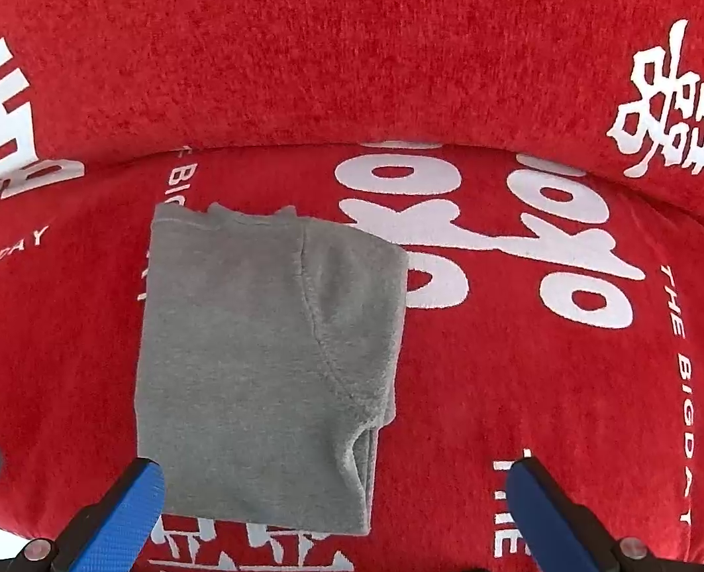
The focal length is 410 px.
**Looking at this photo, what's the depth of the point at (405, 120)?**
The depth is 39 centimetres.

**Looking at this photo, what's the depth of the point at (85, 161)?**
The depth is 45 centimetres.

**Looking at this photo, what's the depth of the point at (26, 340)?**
The depth is 37 centimetres.

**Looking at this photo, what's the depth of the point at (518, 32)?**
The depth is 28 centimetres.

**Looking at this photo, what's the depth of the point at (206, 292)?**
The depth is 33 centimetres.

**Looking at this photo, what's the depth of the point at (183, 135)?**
The depth is 41 centimetres.

